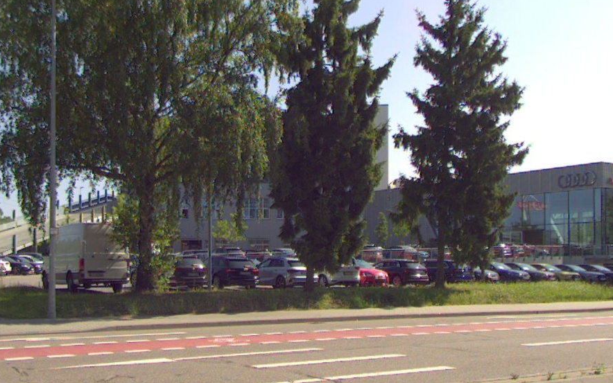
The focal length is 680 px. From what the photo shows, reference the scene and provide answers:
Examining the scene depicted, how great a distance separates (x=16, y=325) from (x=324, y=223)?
12.3 m

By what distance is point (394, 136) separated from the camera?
3233 centimetres

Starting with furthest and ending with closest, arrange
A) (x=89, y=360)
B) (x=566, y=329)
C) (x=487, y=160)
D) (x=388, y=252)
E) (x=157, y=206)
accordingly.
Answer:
(x=388, y=252) > (x=487, y=160) > (x=157, y=206) > (x=566, y=329) > (x=89, y=360)

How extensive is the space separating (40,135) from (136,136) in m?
3.54

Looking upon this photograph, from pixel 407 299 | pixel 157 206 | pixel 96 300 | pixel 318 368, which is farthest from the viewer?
pixel 407 299

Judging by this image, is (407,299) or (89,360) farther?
(407,299)

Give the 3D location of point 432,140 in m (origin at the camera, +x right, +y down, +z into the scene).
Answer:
(5.27, -2.04, 30.56)

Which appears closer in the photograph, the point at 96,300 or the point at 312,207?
the point at 96,300

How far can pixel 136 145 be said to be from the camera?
21331 mm

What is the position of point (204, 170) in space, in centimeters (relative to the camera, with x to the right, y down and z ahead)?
(-304, -63, 2023)

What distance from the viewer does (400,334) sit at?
45.2ft

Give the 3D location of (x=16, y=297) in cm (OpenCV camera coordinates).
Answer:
(-879, 307, 1966)

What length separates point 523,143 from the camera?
99.5ft

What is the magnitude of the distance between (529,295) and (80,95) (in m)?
20.7

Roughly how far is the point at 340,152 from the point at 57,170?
9.82 meters

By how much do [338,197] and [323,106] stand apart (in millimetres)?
3441

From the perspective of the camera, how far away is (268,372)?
8361 mm

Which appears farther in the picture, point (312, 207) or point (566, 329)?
point (312, 207)

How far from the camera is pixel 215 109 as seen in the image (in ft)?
66.8

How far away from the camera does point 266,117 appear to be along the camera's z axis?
22047 millimetres

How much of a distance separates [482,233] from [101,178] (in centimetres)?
1684

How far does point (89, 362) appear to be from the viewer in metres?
9.23

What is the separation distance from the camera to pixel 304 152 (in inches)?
983
